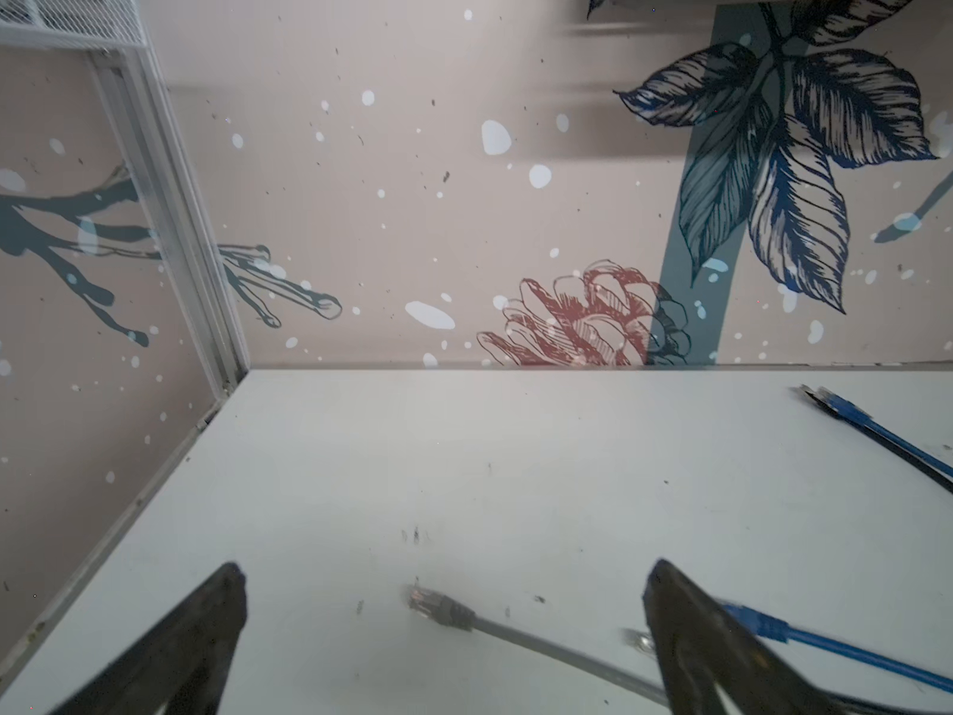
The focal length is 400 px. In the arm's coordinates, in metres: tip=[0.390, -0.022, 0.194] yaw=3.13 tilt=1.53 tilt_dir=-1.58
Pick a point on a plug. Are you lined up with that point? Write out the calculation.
Plug: at (433, 607)
Spot straight below the gripper: below the picture
Error right in the picture ≈ -0.008 m
Error up in the picture ≈ 0.095 m
Picture right, in the arm's axes = (cos(yaw), sin(yaw)) = (cos(3.13), sin(3.13)) = (-1.000, 0.012)
Picture up, in the arm's axes = (-sin(yaw), cos(yaw)) = (-0.012, -1.000)
Move = error right · picture right + error up · picture up = -0.008 · (-1.000, 0.012) + 0.095 · (-0.012, -1.000) = (0.007, -0.095) m
New position = tip + move = (0.390, -0.022) + (0.007, -0.095) = (0.397, -0.117) m
Distance to move = √(0.007² + (-0.095)²) = 0.095 m
Lined up (within 0.02 m)? 0.095 ≥ 0.02, so no
